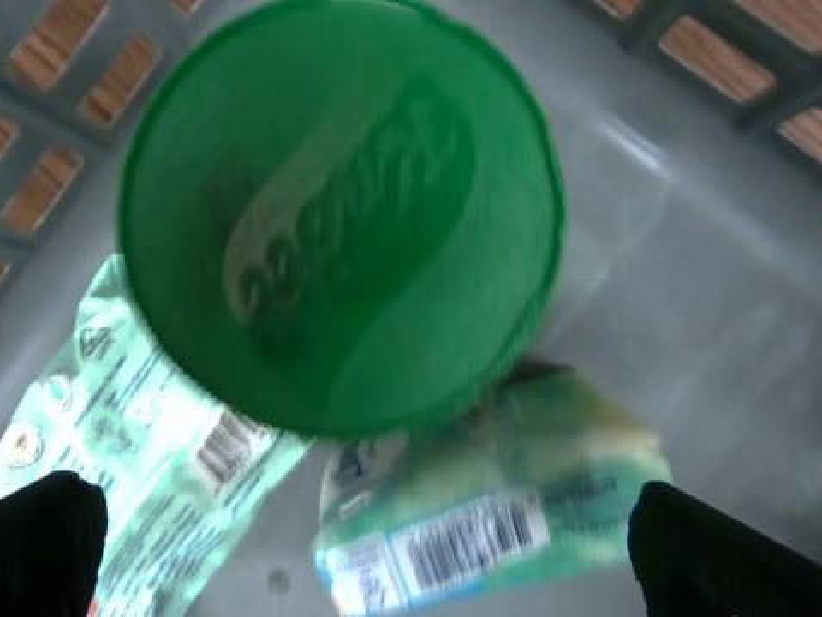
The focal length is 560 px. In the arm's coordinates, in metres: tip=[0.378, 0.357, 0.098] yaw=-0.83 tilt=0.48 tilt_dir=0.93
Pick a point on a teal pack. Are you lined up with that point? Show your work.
Teal pack: at (482, 506)
Spot straight below the gripper: (368, 464)
Error right in the picture ≈ 0.024 m
Error up in the picture ≈ -0.006 m
Picture right, in the arm's axes = (cos(yaw), sin(yaw)) = (cos(-0.83), sin(-0.83)) = (0.675, -0.738)
Picture up, in the arm's axes = (-sin(yaw), cos(yaw)) = (0.738, 0.675)
Move = error right × picture right + error up × picture up = 0.024 × (0.675, -0.738) + (-0.006) × (0.738, 0.675) = (0.012, -0.022) m
Target = tip + move = (0.378, 0.357) + (0.012, -0.022) = (0.390, 0.335) m
Distance to move = √(0.012² + (-0.022)²) = 0.025 m
Lined up (within 0.02 m)? 0.025 ≥ 0.02, so no
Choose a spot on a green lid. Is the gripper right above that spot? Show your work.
Green lid: at (341, 215)
Spot straight below the gripper: (368, 464)
Error right in the picture ≈ -0.001 m
Error up in the picture ≈ 0.047 m
Picture right, in the arm's axes = (cos(yaw), sin(yaw)) = (cos(-0.83), sin(-0.83)) = (0.675, -0.738)
Picture up, in the arm's axes = (-sin(yaw), cos(yaw)) = (0.738, 0.675)
Move = error right × picture right + error up × picture up = -0.001 × (0.675, -0.738) + 0.047 × (0.738, 0.675) = (0.034, 0.032) m
Target = tip + move = (0.378, 0.357) + (0.034, 0.032) = (0.412, 0.389) m
Distance to move = √(0.034² + 0.032²) = 0.047 m
Lined up (within 0.02 m)? 0.047 ≥ 0.02, so no
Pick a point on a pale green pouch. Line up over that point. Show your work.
Pale green pouch: at (115, 420)
Spot straight below the gripper: (368, 464)
Error right in the picture ≈ -0.068 m
Error up in the picture ≈ 0.004 m
Picture right, in the arm's axes = (cos(yaw), sin(yaw)) = (cos(-0.83), sin(-0.83)) = (0.675, -0.738)
Picture up, in the arm's axes = (-sin(yaw), cos(yaw)) = (0.738, 0.675)
Move = error right × picture right + error up × picture up = -0.068 × (0.675, -0.738) + 0.004 × (0.738, 0.675) = (-0.043, 0.053) m
Target = tip + move = (0.378, 0.357) + (-0.043, 0.053) = (0.335, 0.410) m
Distance to move = √((-0.043)² + 0.053²) = 0.068 m
Lined up already (within 0.02 m)? 0.068 ≥ 0.02, so no
